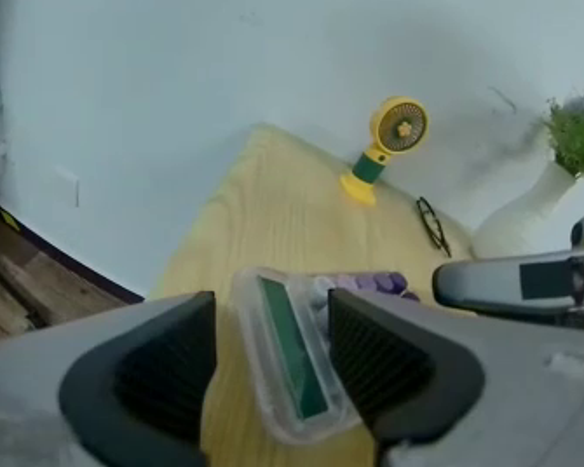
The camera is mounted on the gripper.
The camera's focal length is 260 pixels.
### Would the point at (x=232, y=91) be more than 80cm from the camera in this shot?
no

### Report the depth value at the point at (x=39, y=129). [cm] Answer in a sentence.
The range from the camera to the point at (x=39, y=129) is 42.0cm.

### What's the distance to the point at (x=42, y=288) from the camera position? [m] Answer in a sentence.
From the viewpoint of this photo, the point at (x=42, y=288) is 0.602m away.

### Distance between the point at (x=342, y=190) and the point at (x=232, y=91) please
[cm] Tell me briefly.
Straight-line distance, the point at (x=342, y=190) to the point at (x=232, y=91): 23.6cm.

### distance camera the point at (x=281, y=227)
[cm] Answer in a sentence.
Measured from the camera, the point at (x=281, y=227) is 23.1cm away.

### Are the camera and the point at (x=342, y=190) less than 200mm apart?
no

